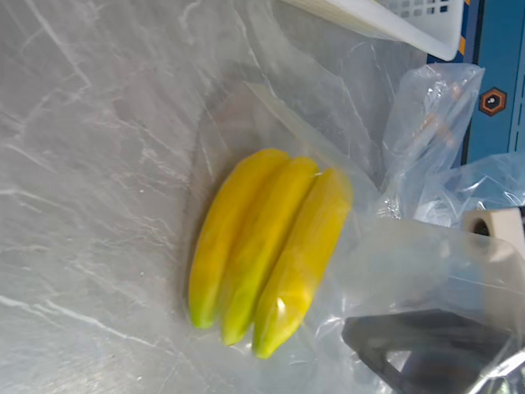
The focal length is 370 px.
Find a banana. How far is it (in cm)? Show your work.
Position in the image: (263, 249)
Edge pixels: (222, 330), (299, 157)
Size in pixels = sqrt((299 - 222)^2 + (330 - 157)^2) = 189 px
Physical size: about 13.1 cm
Depth = focal length * physical size / size in pixels = 370 * 13.1 / 189 = 25.6 cm
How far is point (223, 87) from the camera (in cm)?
29.0
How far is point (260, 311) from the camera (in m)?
0.248
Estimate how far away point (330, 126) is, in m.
0.427
